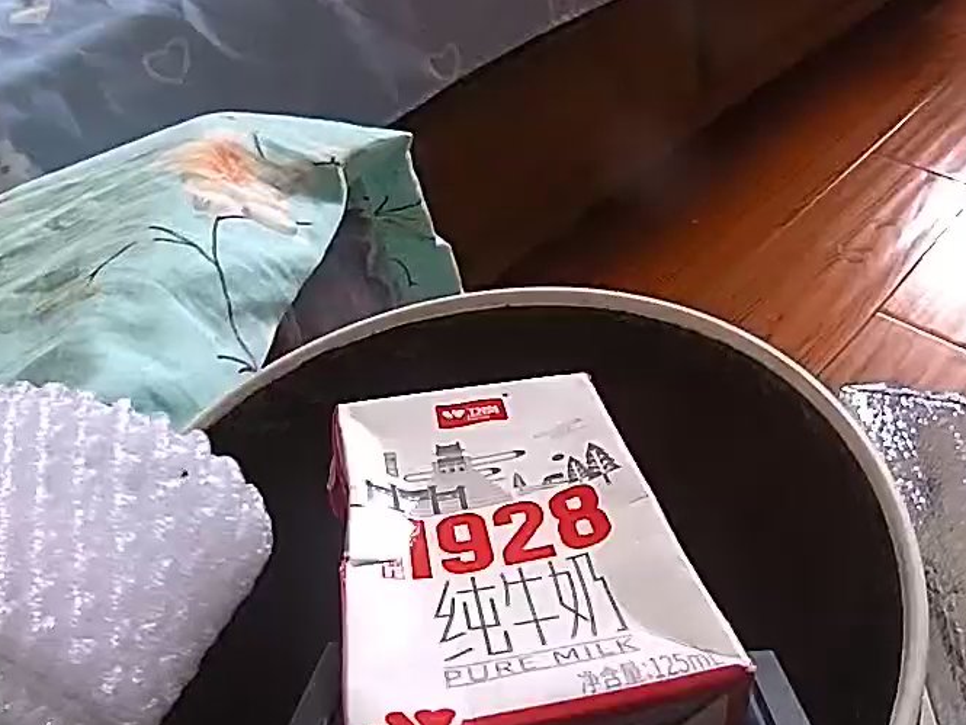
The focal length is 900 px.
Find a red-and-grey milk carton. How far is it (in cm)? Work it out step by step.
Position in the image: (526, 618)
Edges: (341, 652), (716, 604)
Apparent span = √((716 − 341)² + (652 − 604)²) = 378 px
Actual span ≈ 4.6 cm
Depth = focal length × actual span / apparent span = 900 × 4.6 / 378 = 11.0 cm
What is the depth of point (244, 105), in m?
0.633
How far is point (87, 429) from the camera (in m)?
0.140
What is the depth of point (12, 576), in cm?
12.3
